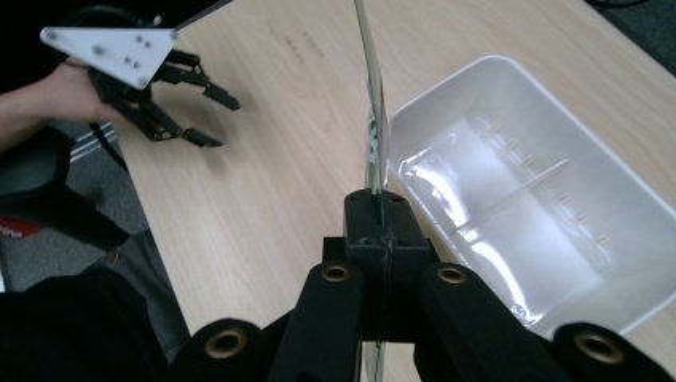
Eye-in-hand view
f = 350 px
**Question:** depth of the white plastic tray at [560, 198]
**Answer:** 34.9 centimeters

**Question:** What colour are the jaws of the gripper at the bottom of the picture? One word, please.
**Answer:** Black

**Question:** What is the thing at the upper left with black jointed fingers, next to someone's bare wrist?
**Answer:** A robotic hand

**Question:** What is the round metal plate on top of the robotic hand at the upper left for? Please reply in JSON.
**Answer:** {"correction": "The plate on the robotic hand is triangular, not round.", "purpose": "not clear from the photo"}

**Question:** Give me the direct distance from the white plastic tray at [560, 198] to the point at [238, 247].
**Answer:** 34.4 centimeters

